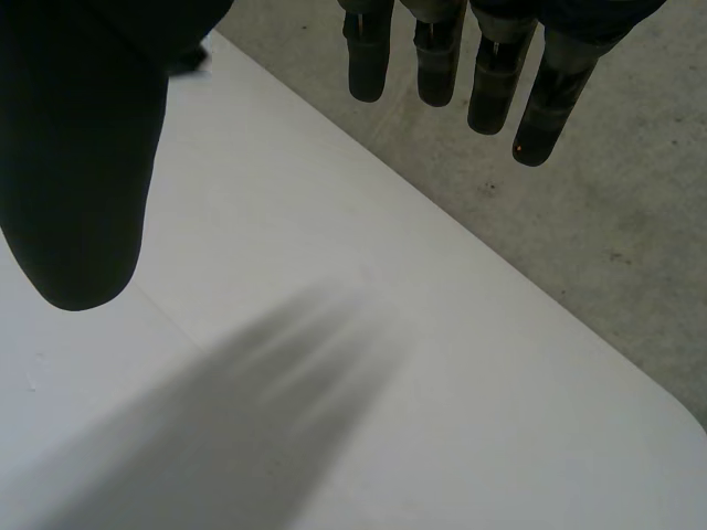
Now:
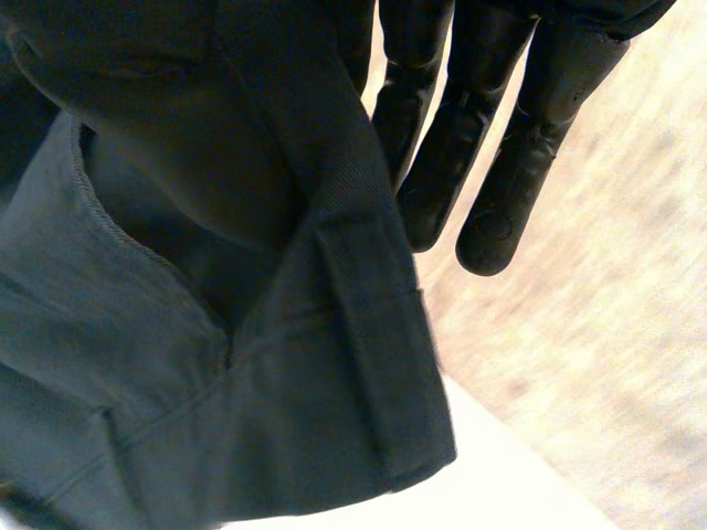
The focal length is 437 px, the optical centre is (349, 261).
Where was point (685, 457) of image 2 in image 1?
[636, 235]
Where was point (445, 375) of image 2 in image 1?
[417, 186]
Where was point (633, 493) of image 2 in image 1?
[587, 273]
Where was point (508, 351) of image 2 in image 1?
[480, 153]
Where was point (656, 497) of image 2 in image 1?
[606, 274]
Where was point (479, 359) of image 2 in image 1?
[451, 165]
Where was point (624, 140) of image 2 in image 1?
out of view
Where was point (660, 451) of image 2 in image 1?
[615, 233]
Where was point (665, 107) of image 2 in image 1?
out of view
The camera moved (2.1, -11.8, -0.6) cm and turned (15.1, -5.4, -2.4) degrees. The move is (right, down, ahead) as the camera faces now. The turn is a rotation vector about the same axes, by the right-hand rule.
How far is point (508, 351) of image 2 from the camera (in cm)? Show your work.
In image 1: (480, 153)
Lens distortion: small
Corrected for the turn = (480, 153) rotated by (-15.1, 5.4, 2.4) degrees = (524, 275)
Disparity in y = 275 - 351 = -76 px
Pixels from centre = 275 - 261 = 14 px
Depth = (focal length × move down - pixels from centre × move ahead) / disparity = (437 × (-11.8) - 14 × (-0.6)) / (-76) = (-5156.6 - (-8.4)) / (-76) = -5148.2 / (-76) = 67.7 cm
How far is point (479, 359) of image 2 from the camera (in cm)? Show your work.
In image 1: (451, 165)
Lens distortion: small
Corrected for the turn = (451, 165) rotated by (-15.1, 5.4, 2.4) degrees = (495, 286)
Disparity in y = 286 - 359 = -73 px
Pixels from centre = 286 - 261 = 25 px
Depth = (focal length × move down - pixels from centre × move ahead) / disparity = (437 × (-11.8) - 25 × (-0.6)) / (-73) = (-5156.6 - (-15)) / (-73) = -5141.6 / (-73) = 70.4 cm
